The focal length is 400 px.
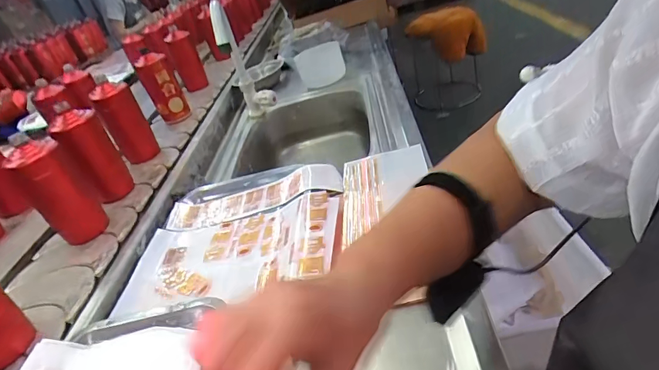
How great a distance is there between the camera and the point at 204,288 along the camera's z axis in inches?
21.00

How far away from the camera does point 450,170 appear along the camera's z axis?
13.14 inches

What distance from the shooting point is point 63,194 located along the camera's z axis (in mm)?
646

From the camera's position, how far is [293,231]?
1.778ft

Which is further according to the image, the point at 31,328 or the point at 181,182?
the point at 181,182

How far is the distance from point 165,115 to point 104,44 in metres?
1.29

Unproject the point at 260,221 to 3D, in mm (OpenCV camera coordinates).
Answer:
(-107, 57, 616)

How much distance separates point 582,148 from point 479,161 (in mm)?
81

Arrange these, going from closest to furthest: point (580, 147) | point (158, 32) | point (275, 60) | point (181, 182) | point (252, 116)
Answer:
point (580, 147)
point (181, 182)
point (252, 116)
point (275, 60)
point (158, 32)

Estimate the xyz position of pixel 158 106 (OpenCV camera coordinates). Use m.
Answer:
(-0.439, -0.202, 1.018)

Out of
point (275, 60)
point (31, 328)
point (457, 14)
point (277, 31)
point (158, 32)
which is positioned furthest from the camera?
point (457, 14)

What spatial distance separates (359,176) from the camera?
0.64m

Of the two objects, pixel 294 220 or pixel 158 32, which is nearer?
pixel 294 220

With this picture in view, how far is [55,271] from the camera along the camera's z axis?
24.64 inches

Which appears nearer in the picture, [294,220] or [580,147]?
[580,147]

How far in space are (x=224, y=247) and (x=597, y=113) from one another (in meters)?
0.49

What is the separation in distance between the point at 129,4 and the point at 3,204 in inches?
80.01

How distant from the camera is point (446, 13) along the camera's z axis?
2.60 meters

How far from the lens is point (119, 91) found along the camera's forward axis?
78.4cm

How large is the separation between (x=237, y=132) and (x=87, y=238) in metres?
0.46

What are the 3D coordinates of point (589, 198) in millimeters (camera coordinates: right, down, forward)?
(189, 10, 289)

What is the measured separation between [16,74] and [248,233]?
1.75m

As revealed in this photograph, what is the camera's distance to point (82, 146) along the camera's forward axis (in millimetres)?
705
